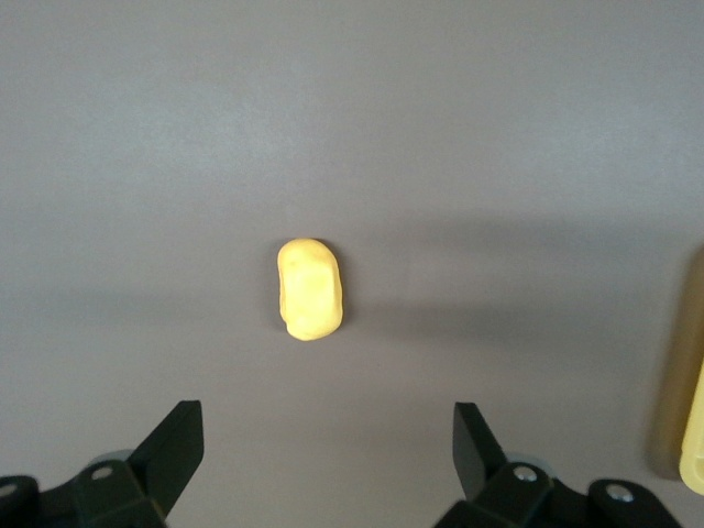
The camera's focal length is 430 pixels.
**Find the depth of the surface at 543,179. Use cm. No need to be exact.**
38 cm

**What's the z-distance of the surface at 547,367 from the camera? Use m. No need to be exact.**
0.42 m

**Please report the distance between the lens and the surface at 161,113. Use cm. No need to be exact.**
38 cm

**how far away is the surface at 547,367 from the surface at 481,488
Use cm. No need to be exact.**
34 cm

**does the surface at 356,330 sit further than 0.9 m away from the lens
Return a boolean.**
False

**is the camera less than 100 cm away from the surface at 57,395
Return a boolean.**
True

